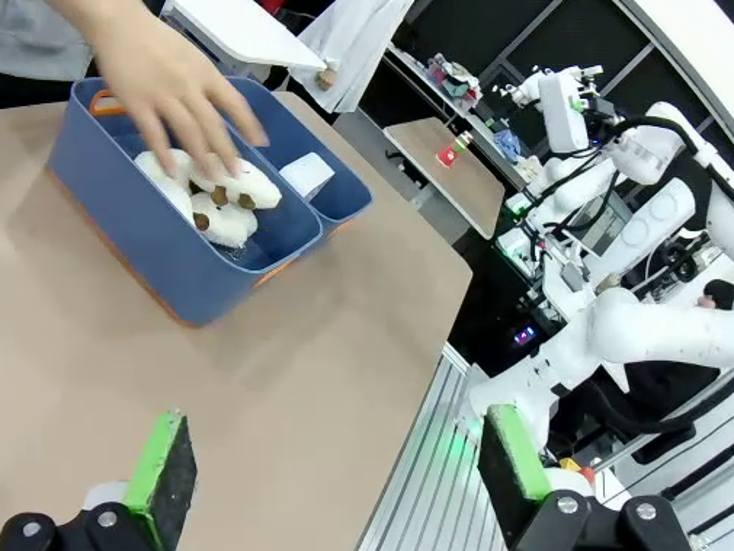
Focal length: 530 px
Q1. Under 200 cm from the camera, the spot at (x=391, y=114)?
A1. No.

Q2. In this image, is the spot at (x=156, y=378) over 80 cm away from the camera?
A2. No.

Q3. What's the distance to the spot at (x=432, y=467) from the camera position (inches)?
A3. Roughly 32.8 in.

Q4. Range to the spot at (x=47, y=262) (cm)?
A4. Roughly 40.3 cm.

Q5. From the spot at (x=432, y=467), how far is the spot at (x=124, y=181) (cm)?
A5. Roughly 65.6 cm.

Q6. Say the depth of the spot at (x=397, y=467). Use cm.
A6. Roughly 77.3 cm.

